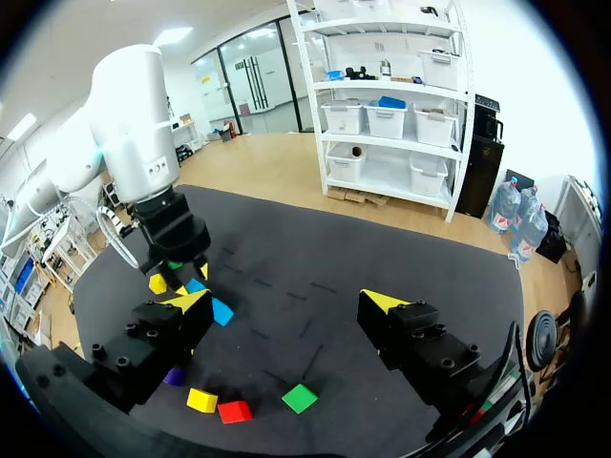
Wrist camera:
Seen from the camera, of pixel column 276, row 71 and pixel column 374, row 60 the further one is pixel column 276, row 71.
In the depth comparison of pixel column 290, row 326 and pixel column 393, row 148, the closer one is pixel column 290, row 326.
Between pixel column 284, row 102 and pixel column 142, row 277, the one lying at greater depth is pixel column 284, row 102.
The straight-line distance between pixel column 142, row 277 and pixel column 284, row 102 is 3.6m.
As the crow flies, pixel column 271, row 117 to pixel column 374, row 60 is 2.6m.
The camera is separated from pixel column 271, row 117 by 3.5m.
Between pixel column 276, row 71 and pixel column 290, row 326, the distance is 3.7m.
